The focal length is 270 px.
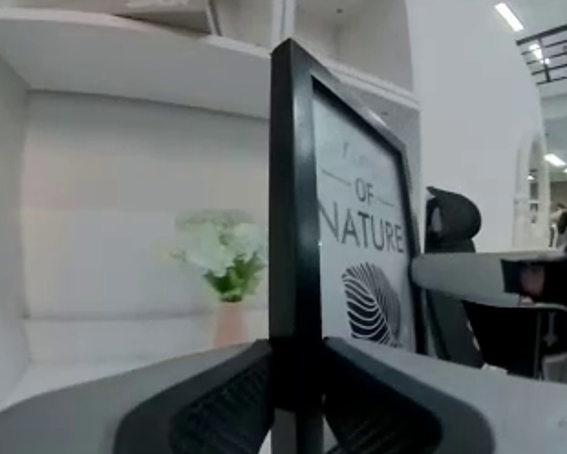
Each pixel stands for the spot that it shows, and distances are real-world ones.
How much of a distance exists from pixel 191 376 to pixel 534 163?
219.7cm

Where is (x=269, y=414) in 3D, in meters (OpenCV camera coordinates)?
(-0.007, 0.079, 0.105)

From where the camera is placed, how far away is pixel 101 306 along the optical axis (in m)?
0.477

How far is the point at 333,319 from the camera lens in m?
0.122

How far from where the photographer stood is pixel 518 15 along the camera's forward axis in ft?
9.763

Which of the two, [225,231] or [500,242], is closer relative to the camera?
[225,231]

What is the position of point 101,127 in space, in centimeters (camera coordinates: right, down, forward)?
(-34.8, -18.3, 45.6)

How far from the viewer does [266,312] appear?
0.607 m

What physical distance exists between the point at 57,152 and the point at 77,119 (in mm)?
72

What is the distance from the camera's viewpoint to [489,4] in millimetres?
1138

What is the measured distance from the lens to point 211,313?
569mm

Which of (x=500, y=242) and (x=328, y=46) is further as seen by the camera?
(x=500, y=242)

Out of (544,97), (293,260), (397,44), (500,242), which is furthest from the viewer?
(544,97)

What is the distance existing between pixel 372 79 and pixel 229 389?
46.5 cm

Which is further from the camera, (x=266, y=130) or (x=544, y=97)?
(x=544, y=97)

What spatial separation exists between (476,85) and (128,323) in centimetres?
152.8

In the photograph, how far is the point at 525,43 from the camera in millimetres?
2852

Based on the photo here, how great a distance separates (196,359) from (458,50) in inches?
55.08

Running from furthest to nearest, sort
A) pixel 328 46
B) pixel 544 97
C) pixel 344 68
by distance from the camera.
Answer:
pixel 544 97, pixel 328 46, pixel 344 68

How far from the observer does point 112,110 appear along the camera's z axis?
46.1cm

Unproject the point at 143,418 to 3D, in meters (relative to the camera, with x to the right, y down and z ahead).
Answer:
(-0.035, 0.048, 0.059)

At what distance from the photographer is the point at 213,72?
37.2 cm
